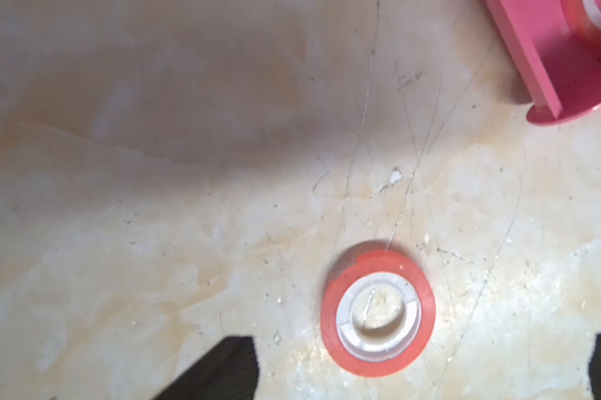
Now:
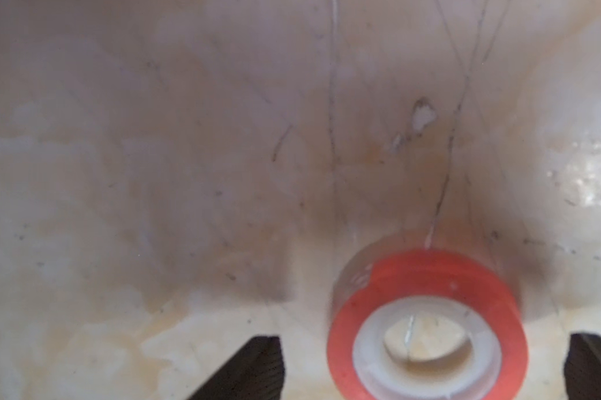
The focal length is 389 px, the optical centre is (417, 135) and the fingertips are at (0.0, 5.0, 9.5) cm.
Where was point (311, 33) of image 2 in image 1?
[349, 129]
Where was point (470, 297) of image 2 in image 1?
[409, 275]
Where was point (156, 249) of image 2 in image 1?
[222, 239]
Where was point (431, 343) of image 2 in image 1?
[379, 315]
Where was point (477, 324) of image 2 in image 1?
[410, 294]
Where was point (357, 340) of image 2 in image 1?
[341, 303]
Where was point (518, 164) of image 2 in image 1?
[438, 206]
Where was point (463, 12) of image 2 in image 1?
[420, 131]
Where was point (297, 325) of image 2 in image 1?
[299, 300]
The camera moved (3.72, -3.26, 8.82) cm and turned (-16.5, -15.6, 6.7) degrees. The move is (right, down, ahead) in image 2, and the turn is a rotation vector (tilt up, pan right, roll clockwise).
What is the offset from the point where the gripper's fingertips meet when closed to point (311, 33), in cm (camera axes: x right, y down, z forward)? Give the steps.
In image 1: (349, 129)
Lens distortion: small
Corrected for the turn = (349, 129) rotated by (16.5, 15.6, -6.7) degrees = (449, 16)
Disparity in x = 449 - 311 = 138 px
Pixels from centre = 449 - 417 = 32 px
Depth = (focal length * move right - pixels from centre * move ahead) / disparity = (389 * 3.72 - 32 * 8.82) / 138 = (1447.08 - 282.24) / 138 = 1164.84 / 138 = 8.4 cm
Right of the camera = (x - centre x) * depth / focal length = (311 - 417) * 8.4 / 389 = -2.3 cm
Down from the camera = (y - centre y) * depth / focal length = (33 - 135) * 8.4 / 389 = -2.2 cm
Offset = (right, down, depth) - fingertips = (-2.3, -2.2, 8.4) - (0.0, 5.0, 9.5) = (-2.3, -7.2, -1.1) cm
Between the fingers? no
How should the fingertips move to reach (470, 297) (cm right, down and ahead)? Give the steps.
In image 1: (409, 275)
Lens distortion: small
Corrected for the turn = (409, 275) rotated by (16.5, 15.6, -6.7) degrees = (525, 154)
Disparity in y = 154 - 297 = -143 px
Pixels from centre = 154 - 135 = 19 px
Depth = (focal length * move down - pixels from centre * move ahead) / disparity = (389 * (-3.26) - 19 * 8.82) / (-143) = (-1268.14 - 167.58) / (-143) = -1435.72 / (-143) = 10.0 cm
Right of the camera: about 1.4 cm
Down from the camera: about 3.9 cm
Offset = (right, down, depth) - fingertips = (1.4, 3.9, 10.0) - (0.0, 5.0, 9.5) = (1.4, -1.1, 0.5) cm
Between the fingers? maybe
